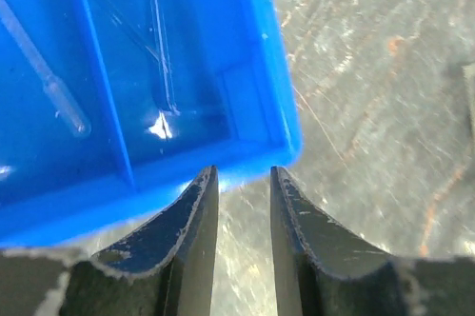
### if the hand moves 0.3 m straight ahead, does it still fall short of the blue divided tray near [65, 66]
No

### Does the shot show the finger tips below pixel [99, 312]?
No

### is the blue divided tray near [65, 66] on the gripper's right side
No

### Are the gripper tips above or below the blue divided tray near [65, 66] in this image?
Below

